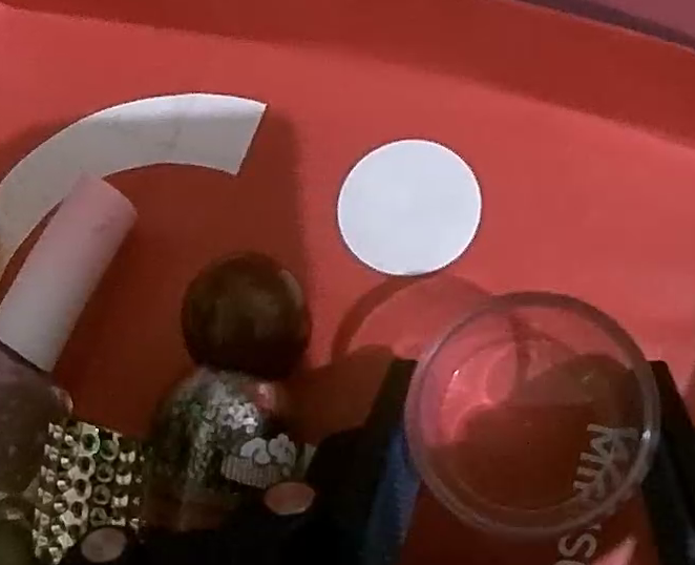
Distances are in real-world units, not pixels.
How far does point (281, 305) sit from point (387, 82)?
6.3 centimetres

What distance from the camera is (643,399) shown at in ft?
0.301

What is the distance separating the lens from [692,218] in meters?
0.129

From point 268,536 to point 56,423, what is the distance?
6.7 centimetres

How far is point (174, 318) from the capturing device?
14.5 cm

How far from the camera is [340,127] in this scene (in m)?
0.151

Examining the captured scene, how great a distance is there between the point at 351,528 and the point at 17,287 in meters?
0.092

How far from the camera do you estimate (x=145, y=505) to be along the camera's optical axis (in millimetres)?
115

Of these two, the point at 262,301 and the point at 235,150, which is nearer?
the point at 262,301

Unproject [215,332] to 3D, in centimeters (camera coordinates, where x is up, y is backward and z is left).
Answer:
(-1.0, -12.1, 2.5)

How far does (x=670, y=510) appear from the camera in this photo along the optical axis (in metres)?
0.076

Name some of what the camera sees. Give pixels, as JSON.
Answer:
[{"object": "clear cup", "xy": [538, 423]}]

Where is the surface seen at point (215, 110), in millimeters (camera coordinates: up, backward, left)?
(42, -159, 35)

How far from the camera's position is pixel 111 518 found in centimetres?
11.4

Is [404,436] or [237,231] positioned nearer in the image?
[404,436]

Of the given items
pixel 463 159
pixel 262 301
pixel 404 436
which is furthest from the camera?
pixel 463 159

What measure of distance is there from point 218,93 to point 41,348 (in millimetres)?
77

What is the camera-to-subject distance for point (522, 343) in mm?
124
